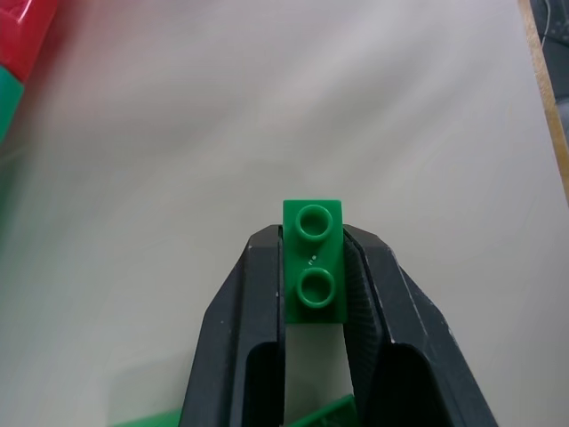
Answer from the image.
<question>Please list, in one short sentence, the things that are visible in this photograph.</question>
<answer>The photograph shows a green studded brick held between two dark gripper fingers, other green objects and a red object at the edges, and a pale surface.</answer>
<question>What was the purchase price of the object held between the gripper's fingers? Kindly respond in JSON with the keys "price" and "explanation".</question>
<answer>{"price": null, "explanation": "The purchase price cannot be determined from the photograph."}</answer>
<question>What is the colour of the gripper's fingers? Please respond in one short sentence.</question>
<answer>The gripper's fingers are dark grey to black.</answer>
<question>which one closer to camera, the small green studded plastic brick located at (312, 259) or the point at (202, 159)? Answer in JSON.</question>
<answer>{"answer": "small green studded plastic brick located at (312, 259)"}</answer>
